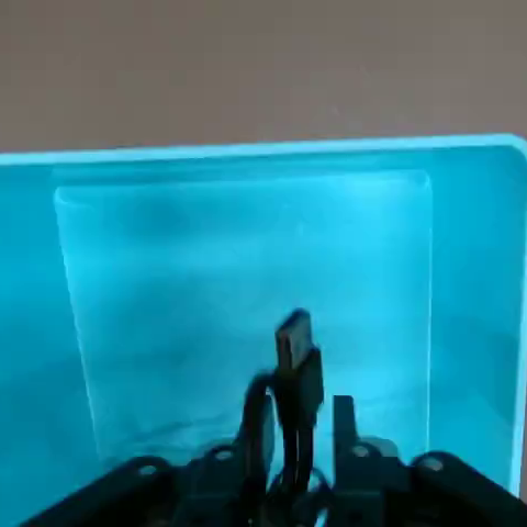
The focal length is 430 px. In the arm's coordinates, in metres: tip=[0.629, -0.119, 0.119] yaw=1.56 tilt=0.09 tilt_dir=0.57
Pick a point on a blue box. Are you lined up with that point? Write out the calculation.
Blue box: at (251, 253)
Spot straight below the gripper: (305, 414)
Error right in the picture ≈ -0.031 m
Error up in the picture ≈ 0.044 m
Picture right, in the arm's axes = (cos(yaw), sin(yaw)) = (cos(1.56), sin(1.56)) = (0.011, 1.000)
Picture up, in the arm's axes = (-sin(yaw), cos(yaw)) = (-1.000, 0.011)
Move = error right × picture right + error up × picture up = -0.031 × (0.011, 1.000) + 0.044 × (-1.000, 0.011) = (-0.044, -0.031) m
New position = tip + move = (0.629, -0.119) + (-0.044, -0.031) = (0.585, -0.150) m
Length of the move = √((-0.044)² + (-0.031)²) = 0.054 m
Lined up (within 0.02 m)? 0.054 ≥ 0.02, so no
